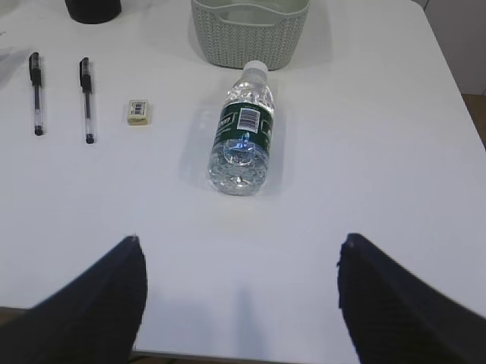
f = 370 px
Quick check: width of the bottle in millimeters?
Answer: Around 56 mm, I'd say.
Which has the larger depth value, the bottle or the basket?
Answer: The farther one is the basket.
